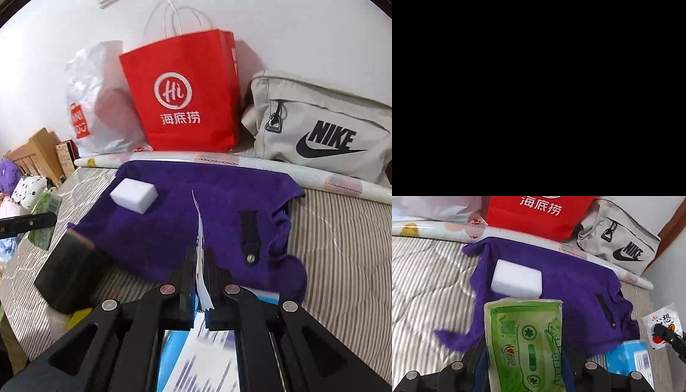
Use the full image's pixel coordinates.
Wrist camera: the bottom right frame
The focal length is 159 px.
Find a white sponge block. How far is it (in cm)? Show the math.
Position in the image: (517, 283)
Edges: (493, 275), (542, 288)
Size in the image = sqrt((542 - 493)^2 + (288 - 275)^2) = 51 px
True size: about 8.1 cm
Distance = focal length * true size / size in the image = 159 * 8.1 / 51 = 25.3 cm
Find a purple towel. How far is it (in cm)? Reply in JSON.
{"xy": [578, 296], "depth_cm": 32.3}
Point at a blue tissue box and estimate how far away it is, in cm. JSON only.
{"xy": [629, 358], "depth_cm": 21.1}
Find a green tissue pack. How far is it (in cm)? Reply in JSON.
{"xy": [526, 347], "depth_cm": 9.4}
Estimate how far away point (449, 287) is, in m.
0.242
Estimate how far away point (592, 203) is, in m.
0.357
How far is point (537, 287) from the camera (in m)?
0.256
